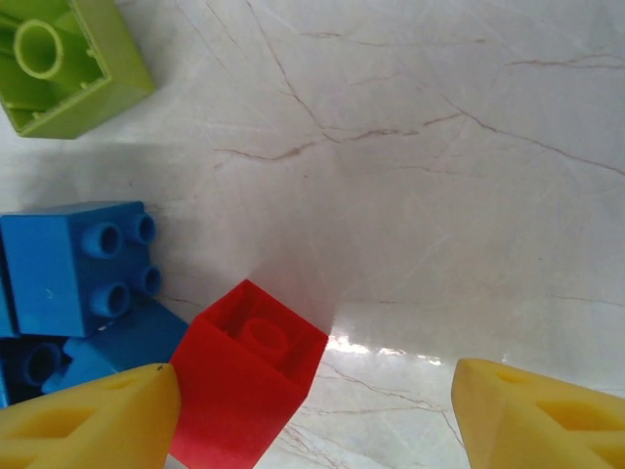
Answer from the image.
1. distance camera the upturned red brick at x=244, y=386
9.2 centimeters.
2. Depth of the lime brick at x=68, y=63 from the viewer?
9.5 centimeters.
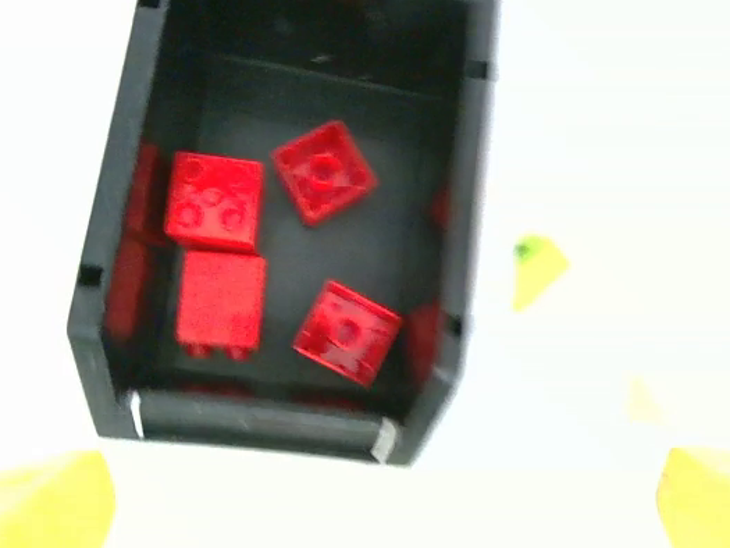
3. distance camera the spot at x=601, y=70
28.3 centimeters.
4. Depth of the black container at x=467, y=173 from the viewer?
18.3 centimeters.
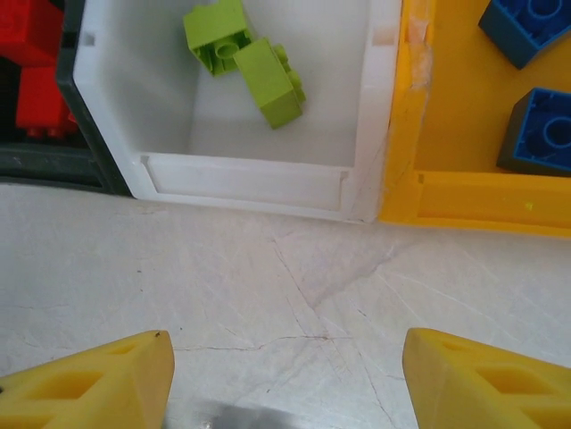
5. distance camera the orange bin at x=464, y=192
13.3 centimeters.
6. Depth of the white bin at x=241, y=174 from the viewer?
15.5 centimeters.
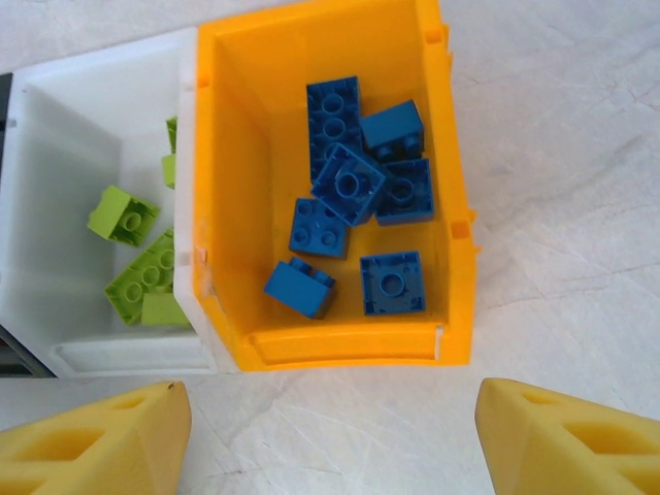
7. distance camera the orange container at x=340, y=345
19.9 centimeters.
8. Depth of the spot at x=503, y=397 from the viewer?
8.0 centimeters.
